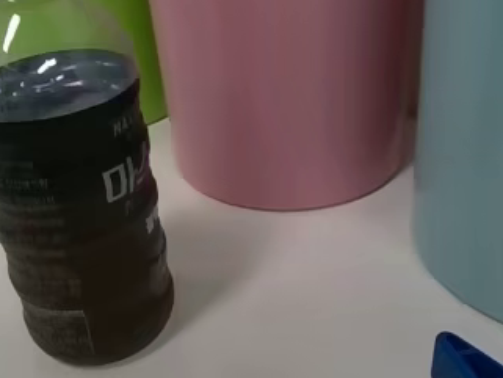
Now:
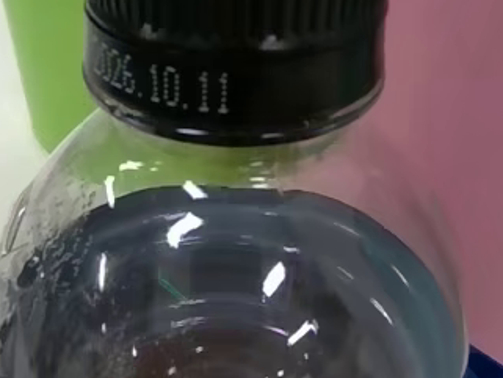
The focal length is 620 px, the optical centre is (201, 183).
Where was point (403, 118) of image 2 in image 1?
[197, 46]
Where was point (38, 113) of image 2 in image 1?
hidden
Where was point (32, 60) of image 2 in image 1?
hidden
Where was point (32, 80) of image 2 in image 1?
hidden
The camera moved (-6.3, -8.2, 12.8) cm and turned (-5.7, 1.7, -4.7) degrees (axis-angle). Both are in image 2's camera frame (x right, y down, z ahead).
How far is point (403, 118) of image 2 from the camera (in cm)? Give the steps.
Match in image 1: (197, 46)
Lens distortion: small
With the camera's turn undone = (197, 46) rotated by (5.7, -1.7, 4.7) degrees = (192, -21)
Shift in x = 192 - 403 = -211 px
Pixels from centre = 192 - 201 = -9 px
Depth = (focal length · move right - pixels from centre · move ahead) / shift = (620 · (-6.3) - (-9) · 12.8) / (-211) = (-3906 - (-115.2)) / (-211) = -3790.8 / (-211) = 18.0 cm
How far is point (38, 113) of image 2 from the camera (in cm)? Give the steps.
Match in image 1: hidden, so can't triangulate
Depth by eye ≈ 32.7 cm
